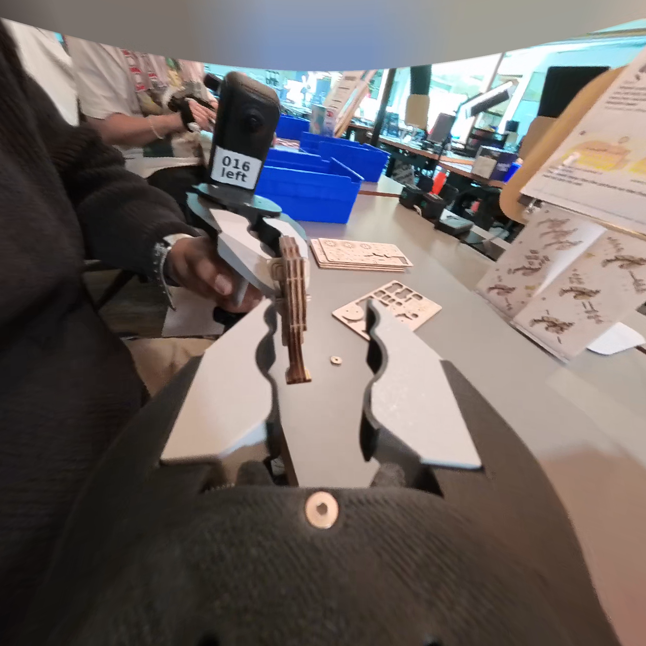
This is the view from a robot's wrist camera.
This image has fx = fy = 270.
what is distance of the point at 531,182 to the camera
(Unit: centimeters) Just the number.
44.2
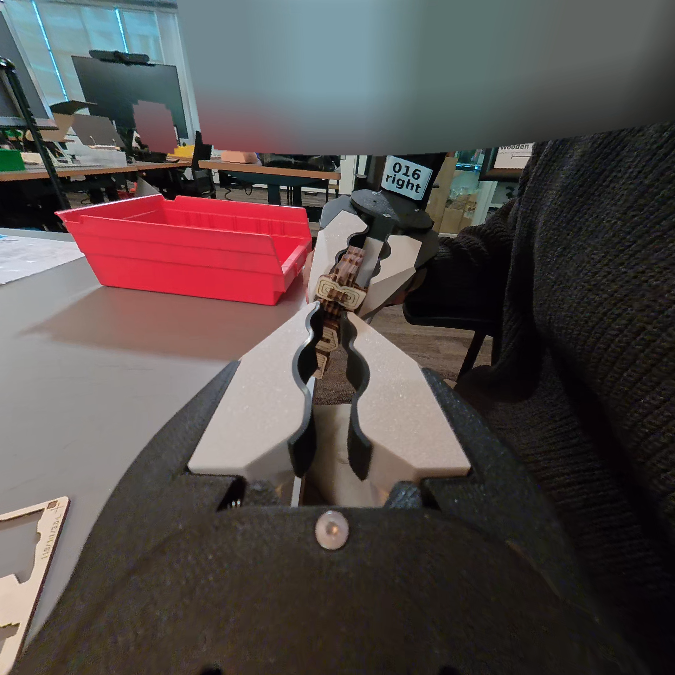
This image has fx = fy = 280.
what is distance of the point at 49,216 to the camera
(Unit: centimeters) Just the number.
204.5
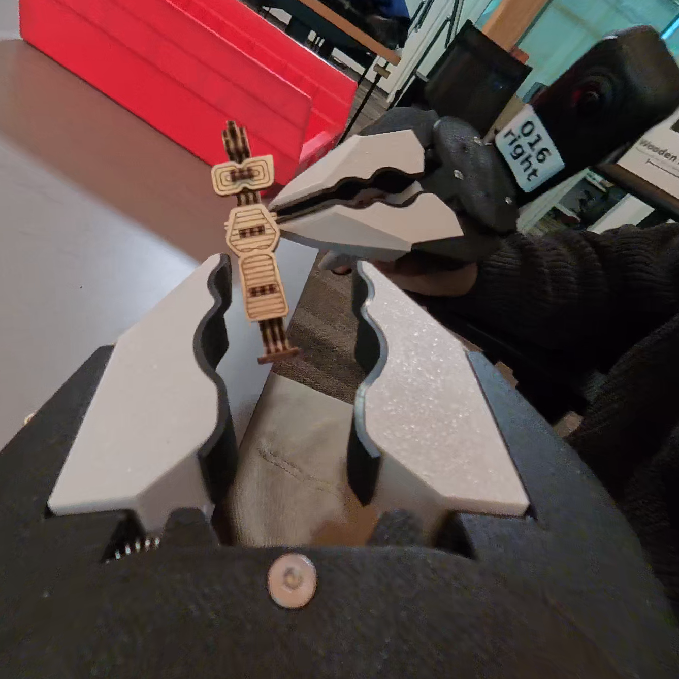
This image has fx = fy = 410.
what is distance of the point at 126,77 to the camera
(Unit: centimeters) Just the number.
32.3
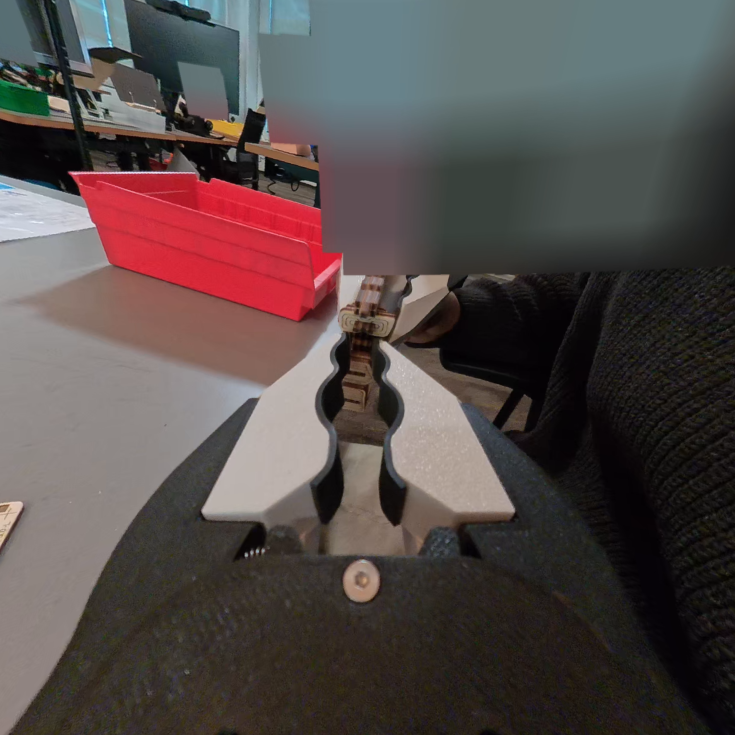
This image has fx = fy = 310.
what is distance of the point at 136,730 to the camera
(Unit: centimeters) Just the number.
3.7
